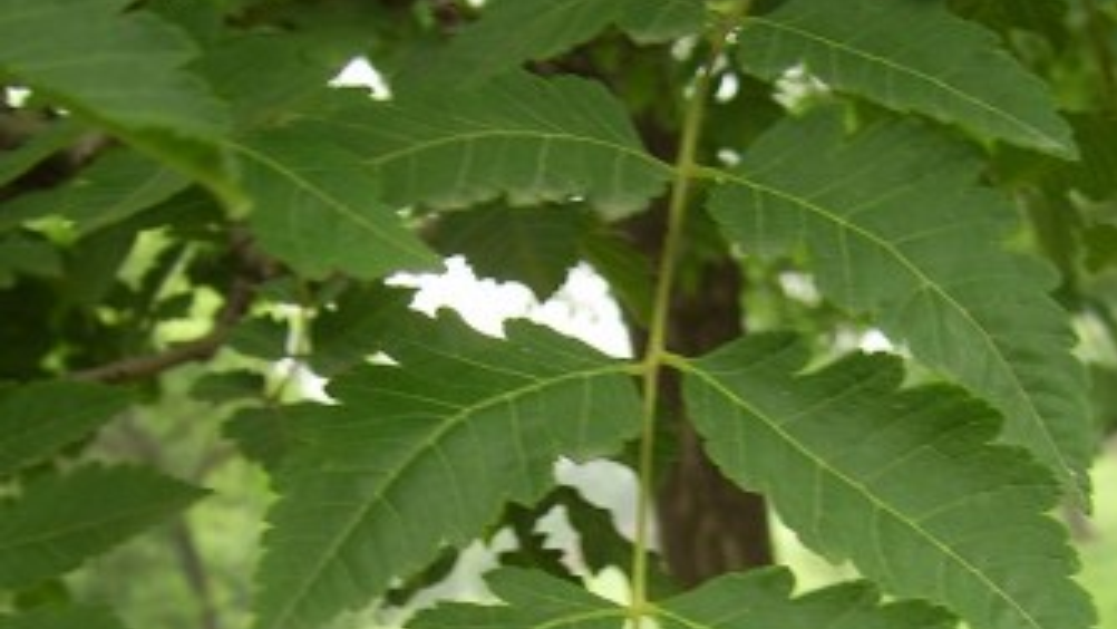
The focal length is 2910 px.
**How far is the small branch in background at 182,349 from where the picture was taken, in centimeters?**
151.1 centimeters

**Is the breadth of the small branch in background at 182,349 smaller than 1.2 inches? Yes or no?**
Yes

